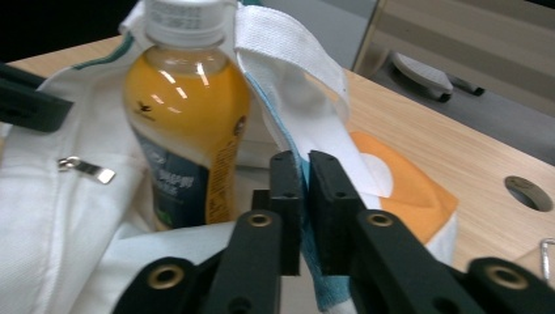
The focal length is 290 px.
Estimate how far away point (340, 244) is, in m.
0.078
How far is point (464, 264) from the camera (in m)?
0.237
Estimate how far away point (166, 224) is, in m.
0.182
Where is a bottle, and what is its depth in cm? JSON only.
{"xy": [186, 111], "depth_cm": 12.2}
